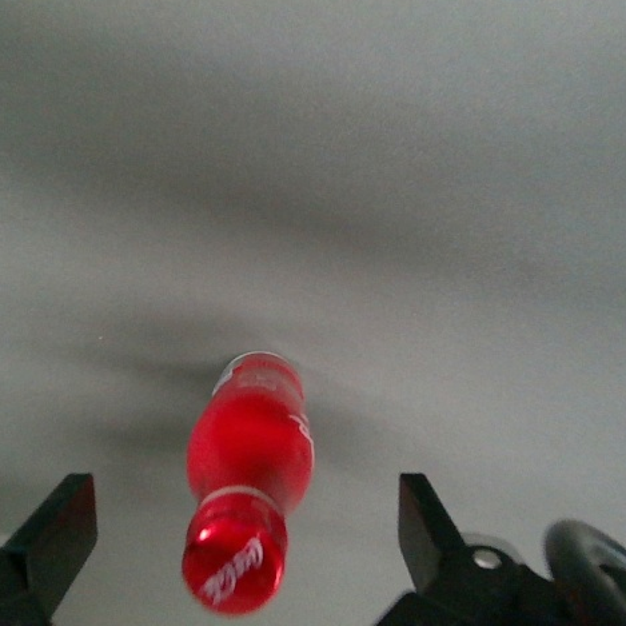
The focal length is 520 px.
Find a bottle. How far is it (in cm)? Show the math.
Location: (250, 451)
Edges: (188, 480), (307, 486)
Size in the image = sqrt((307 - 188)^2 + (486 - 480)^2) = 119 px
Actual size ≈ 4.3 cm
Depth = focal length * actual size / size in the image = 520 * 4.3 / 119 = 18.8 cm
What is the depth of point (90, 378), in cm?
30.9
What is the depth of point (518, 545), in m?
0.321
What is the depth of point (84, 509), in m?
0.133
